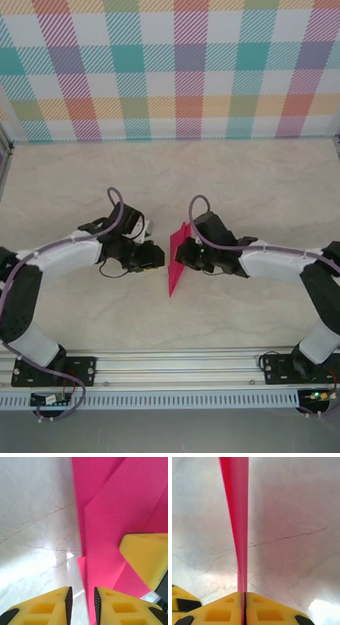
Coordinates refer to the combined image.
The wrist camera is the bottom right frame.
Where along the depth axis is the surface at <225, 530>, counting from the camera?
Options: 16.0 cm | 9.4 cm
16.0 cm
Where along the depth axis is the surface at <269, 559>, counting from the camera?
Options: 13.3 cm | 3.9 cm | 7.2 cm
13.3 cm
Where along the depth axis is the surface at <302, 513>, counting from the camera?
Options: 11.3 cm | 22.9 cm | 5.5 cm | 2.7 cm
11.3 cm
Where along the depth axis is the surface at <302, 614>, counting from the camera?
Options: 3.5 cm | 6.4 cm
6.4 cm
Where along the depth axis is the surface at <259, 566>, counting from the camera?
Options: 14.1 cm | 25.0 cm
14.1 cm
